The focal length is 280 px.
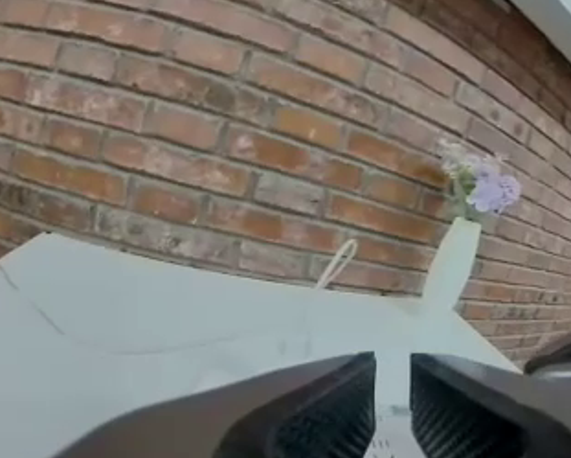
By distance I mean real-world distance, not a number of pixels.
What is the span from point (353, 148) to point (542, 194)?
55.4 centimetres

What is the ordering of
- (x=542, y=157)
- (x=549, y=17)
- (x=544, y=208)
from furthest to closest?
1. (x=544, y=208)
2. (x=542, y=157)
3. (x=549, y=17)

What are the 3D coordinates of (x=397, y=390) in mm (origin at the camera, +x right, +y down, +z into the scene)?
(125, 207, 302)

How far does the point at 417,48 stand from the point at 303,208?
36.1 centimetres

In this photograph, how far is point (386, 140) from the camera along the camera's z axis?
1.500 feet

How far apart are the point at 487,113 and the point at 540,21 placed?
9.72 inches

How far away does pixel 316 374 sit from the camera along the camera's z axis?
9.7 centimetres

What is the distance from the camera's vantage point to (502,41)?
0.394 meters

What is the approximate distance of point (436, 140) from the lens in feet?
1.510

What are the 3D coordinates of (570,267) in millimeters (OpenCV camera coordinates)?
(941, 153, 607)

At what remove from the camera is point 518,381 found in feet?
0.190

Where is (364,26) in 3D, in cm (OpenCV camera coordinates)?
(10.8, -34.6, 39.7)

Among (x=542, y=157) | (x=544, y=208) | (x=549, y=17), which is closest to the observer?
(x=549, y=17)

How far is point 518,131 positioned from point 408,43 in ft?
1.124

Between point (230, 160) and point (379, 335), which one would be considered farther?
point (230, 160)

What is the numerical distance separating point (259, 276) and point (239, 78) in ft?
1.083

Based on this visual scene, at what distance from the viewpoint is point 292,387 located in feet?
0.291

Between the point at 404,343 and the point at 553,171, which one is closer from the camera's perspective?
the point at 404,343

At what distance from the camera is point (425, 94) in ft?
1.422

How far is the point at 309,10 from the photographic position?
0.389 meters

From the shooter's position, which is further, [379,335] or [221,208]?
[221,208]

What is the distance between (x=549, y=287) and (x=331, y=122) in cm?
87.9

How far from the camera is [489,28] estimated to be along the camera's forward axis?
15.28 inches
